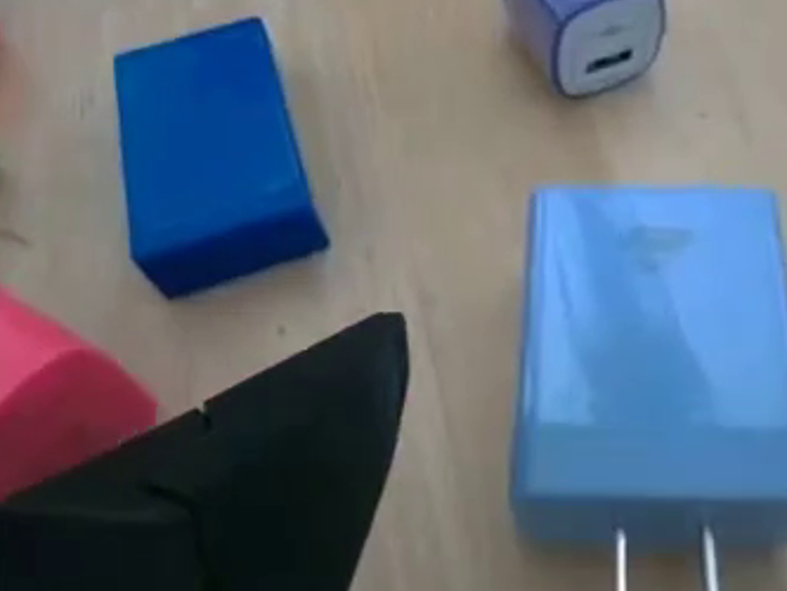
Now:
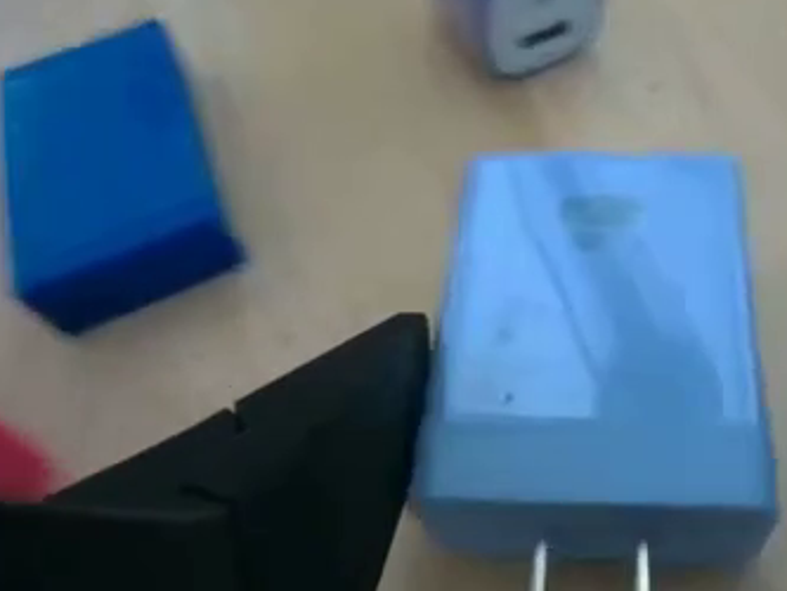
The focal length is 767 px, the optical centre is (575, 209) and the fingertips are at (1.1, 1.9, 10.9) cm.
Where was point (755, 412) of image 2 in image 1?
out of view
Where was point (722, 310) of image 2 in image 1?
[767, 329]
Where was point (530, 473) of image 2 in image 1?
[603, 470]
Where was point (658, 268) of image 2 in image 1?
[709, 292]
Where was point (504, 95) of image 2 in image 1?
[568, 111]
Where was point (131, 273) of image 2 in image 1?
[231, 248]
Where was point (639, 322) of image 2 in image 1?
[692, 341]
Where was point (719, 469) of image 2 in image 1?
[773, 466]
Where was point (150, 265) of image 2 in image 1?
[248, 243]
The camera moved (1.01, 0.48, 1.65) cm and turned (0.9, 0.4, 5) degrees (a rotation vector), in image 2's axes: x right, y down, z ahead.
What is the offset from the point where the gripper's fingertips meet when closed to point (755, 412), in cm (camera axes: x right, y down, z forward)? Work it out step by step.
Match in image 1: out of view, so can't triangulate
Estimated depth ≈ 9.4 cm
Right of the camera = (x - centre x) · depth / focal length = (755 - 575) · 9.4 / 767 = 2.2 cm
Down from the camera = (y - centre y) · depth / focal length = (412 - 209) · 9.4 / 767 = 2.5 cm
Offset = (right, down, depth) - fingertips = (2.2, 2.5, 9.4) - (1.1, 1.9, 10.9) = (1.1, 0.6, -1.5) cm
Between the fingers? yes
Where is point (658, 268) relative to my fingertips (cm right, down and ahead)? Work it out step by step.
Match in image 1: (709, 292)
Lens distortion: small
With the camera's turn undone = (709, 292) rotated by (-0.9, -0.4, -5) degrees = (711, 292)
Parallax in x = 711 - 658 = 53 px
Pixels from centre = 711 - 575 = 136 px
Depth = (focal length · move right - pixels from centre · move ahead) / parallax = (767 · 1.01 - 136 · 1.65) / 53 = (774.67 - 224.4) / 53 = 550.27 / 53 = 10.4 cm
Right of the camera = (x - centre x) · depth / focal length = (658 - 575) · 10.4 / 767 = 1.1 cm
Down from the camera = (y - centre y) · depth / focal length = (268 - 209) · 10.4 / 767 = 0.8 cm
Offset = (right, down, depth) - fingertips = (1.1, 0.8, 10.4) - (1.1, 1.9, 10.9) = (0.0, -1.1, -0.5) cm
Between the fingers? maybe
